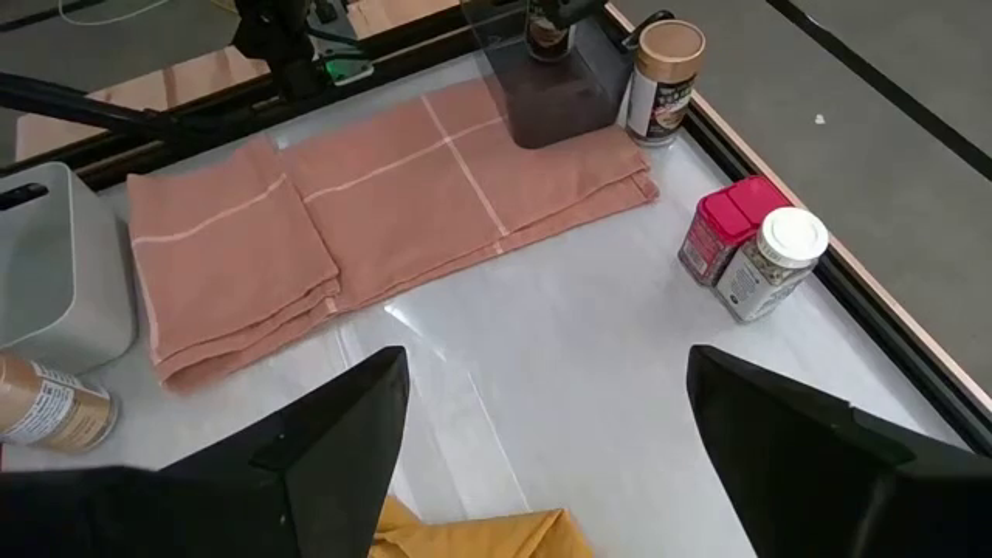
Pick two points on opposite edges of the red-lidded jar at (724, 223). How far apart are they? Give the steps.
Actual span ≈ 9.8 cm
Edges: (685, 265), (766, 179)
Apparent span = √((766 − 685)² + (265 − 179)²) = 118 px
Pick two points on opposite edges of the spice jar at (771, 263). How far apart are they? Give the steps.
Actual span ≈ 5.0 cm
Edges: (748, 243), (797, 285)
Apparent span = √((797 − 748)² + (285 − 243)²) = 65 px
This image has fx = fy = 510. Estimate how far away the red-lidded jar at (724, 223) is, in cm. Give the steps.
Distance from the camera = focal length × actual span ÷ apparent span = 510 × 9.8 ÷ 118 = 42.4 cm
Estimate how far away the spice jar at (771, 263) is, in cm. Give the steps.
Distance from the camera = focal length × actual span ÷ apparent span = 510 × 5.0 ÷ 65 = 39.2 cm
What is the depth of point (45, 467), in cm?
42.7
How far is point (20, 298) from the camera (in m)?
0.503
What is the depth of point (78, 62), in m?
2.071
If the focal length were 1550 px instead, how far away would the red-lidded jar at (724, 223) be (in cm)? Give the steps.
Distance from the camera = focal length × actual span ÷ apparent span = 1550 × 9.8 ÷ 118 = 128.7 cm
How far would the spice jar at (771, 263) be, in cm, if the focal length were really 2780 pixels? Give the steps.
Distance from the camera = focal length × actual span ÷ apparent span = 2780 × 5.0 ÷ 65 = 213.8 cm
